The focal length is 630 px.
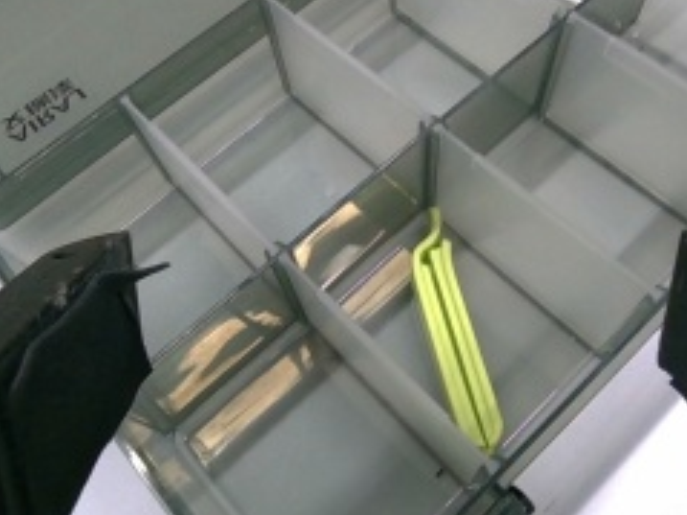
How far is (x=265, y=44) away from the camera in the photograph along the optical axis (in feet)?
0.692

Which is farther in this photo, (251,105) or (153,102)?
(251,105)

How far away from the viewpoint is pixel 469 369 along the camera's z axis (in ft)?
0.505

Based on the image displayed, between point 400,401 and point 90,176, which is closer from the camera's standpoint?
point 400,401

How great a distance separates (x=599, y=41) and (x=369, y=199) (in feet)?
0.234

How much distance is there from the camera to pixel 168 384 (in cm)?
14.2

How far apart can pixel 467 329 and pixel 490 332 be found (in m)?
0.012

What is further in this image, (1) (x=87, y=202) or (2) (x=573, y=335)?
(1) (x=87, y=202)

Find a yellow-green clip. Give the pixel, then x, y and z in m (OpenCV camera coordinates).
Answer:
(452, 335), at (0.028, 0.020, 0.160)

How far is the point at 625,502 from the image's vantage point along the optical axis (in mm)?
147

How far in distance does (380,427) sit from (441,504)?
2.4 centimetres

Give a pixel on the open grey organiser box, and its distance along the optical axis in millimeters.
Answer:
(179, 73), 171 millimeters

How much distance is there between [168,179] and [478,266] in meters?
0.099

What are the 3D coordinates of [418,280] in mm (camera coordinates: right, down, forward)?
(20, 6, 166)

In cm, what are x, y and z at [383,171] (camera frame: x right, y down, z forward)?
(1.0, -2.0, 14.7)

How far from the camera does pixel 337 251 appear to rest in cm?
16.2

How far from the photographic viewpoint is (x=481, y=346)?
166mm

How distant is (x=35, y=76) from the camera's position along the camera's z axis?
227mm

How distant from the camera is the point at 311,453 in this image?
15.9 centimetres
